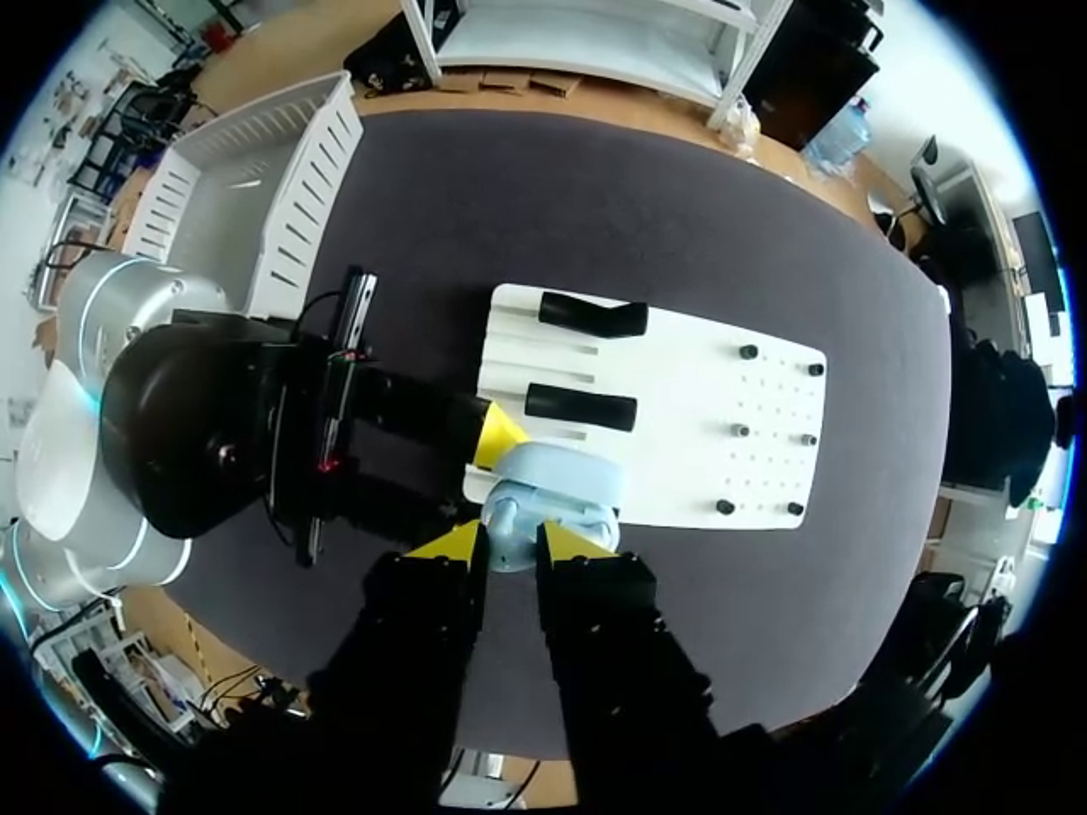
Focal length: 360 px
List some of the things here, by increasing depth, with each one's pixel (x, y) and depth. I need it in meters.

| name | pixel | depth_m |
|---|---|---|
| black cylindrical handle | [617, 413] | 0.212 |
| black cylindrical handle | [556, 309] | 0.223 |
| white pegboard | [727, 433] | 0.241 |

